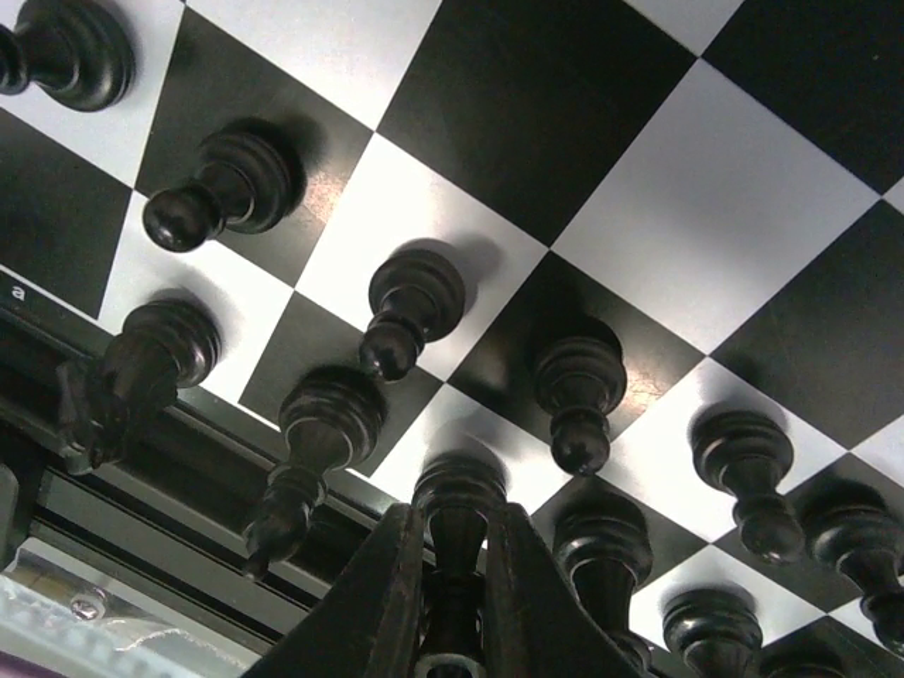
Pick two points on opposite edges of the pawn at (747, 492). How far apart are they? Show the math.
True size ≈ 2.4 cm
Opposite edges: (737, 411), (755, 555)
Size in pixels = √((755 − 737)² + (555 − 411)²) = 145 px
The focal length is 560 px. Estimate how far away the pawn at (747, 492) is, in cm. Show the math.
Distance from the camera = focal length × true size / size in pixels = 560 × 2.4 / 145 = 9.3 cm
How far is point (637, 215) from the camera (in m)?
0.081
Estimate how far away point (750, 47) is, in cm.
6.8
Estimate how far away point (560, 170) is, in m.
0.079
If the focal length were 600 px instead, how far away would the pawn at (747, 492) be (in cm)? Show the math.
Distance from the camera = focal length × true size / size in pixels = 600 × 2.4 / 145 = 9.9 cm
